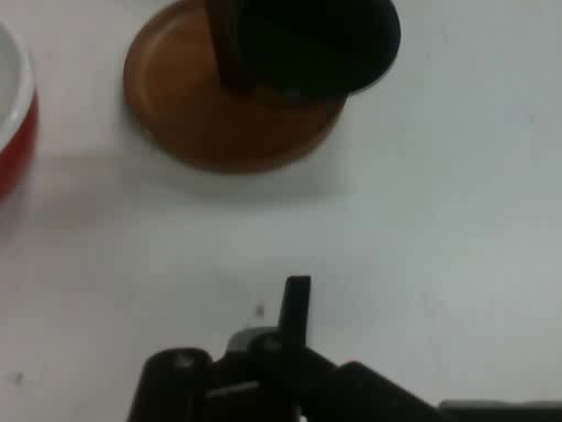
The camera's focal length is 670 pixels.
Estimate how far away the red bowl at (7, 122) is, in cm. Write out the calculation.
Physical size ≈ 9.4 cm
Edges: (14, 34), (14, 187)
Size in pixels = 187 - 34 = 153 px
Distance from the camera = focal length × physical size / size in pixels = 670 × 9.4 / 153 = 41.2 cm
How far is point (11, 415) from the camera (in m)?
0.352
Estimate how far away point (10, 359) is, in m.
0.366
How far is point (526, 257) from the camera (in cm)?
39.9
